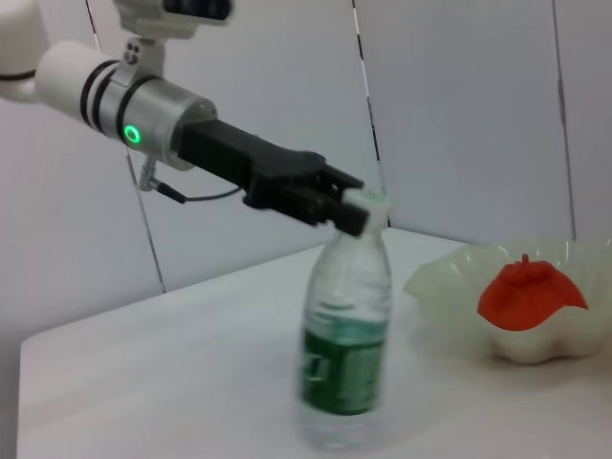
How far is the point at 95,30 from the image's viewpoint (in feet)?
2.610

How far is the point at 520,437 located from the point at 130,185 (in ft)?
2.090

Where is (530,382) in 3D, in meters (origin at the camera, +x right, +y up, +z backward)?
(0.170, -0.119, -0.457)

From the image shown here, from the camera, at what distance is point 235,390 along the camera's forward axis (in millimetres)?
533

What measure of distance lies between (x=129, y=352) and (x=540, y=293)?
45.0 centimetres

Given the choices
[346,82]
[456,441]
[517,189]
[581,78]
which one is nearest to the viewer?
[456,441]

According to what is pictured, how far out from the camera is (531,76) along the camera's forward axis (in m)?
0.656

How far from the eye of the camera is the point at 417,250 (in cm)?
85.2

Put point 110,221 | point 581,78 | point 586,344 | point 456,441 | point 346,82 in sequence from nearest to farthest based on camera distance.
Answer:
1. point 456,441
2. point 586,344
3. point 581,78
4. point 110,221
5. point 346,82

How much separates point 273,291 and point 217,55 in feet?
1.187

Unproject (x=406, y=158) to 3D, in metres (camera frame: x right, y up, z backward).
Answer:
(0.150, 0.115, -0.920)

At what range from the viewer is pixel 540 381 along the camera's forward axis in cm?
45.6

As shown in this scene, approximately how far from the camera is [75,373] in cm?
64.0

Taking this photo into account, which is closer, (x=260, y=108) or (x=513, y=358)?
(x=513, y=358)

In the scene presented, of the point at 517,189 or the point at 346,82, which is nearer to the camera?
the point at 517,189

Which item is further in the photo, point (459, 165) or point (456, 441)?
point (459, 165)

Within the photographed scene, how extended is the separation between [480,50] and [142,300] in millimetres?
577

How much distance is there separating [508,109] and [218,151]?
1.421 ft

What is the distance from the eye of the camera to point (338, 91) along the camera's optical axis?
0.951m

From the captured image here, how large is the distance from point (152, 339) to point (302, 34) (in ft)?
1.704

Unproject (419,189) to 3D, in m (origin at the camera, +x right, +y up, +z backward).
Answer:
(0.169, 0.065, -0.913)

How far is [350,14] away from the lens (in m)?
0.939

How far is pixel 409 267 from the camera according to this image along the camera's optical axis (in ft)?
2.562
